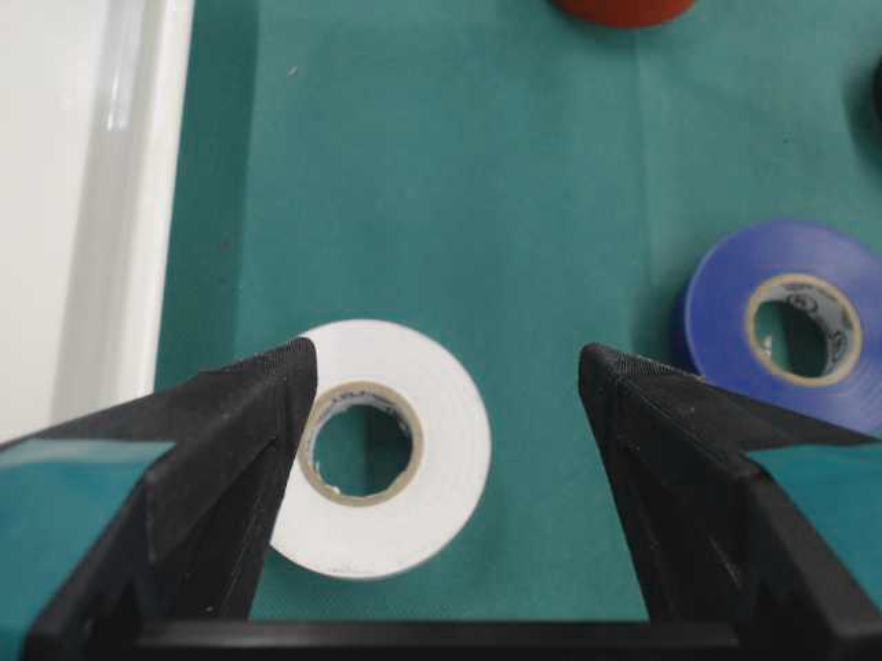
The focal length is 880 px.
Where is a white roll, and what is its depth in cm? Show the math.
Location: (383, 365)
Edge pixels: (367, 579), (409, 329)
Apparent span = √((409 - 367)² + (579 - 329)²) = 254 px
Physical span ≈ 7.3 cm
Depth = focal length · physical span / apparent span = 880 · 7.3 / 254 = 25.3 cm
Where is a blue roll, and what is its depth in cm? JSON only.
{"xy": [809, 267], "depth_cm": 27.7}
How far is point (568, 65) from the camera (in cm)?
32.4
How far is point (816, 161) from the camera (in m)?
0.314
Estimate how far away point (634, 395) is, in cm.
13.2
